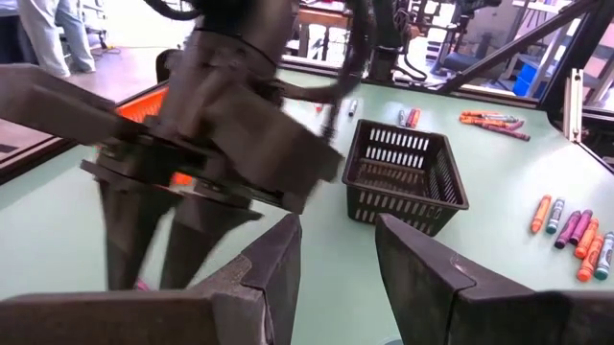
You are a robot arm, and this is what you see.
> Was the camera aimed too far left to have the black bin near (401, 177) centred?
yes
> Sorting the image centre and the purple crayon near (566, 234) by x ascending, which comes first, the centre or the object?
the centre
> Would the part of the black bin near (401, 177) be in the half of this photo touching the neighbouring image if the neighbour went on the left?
no
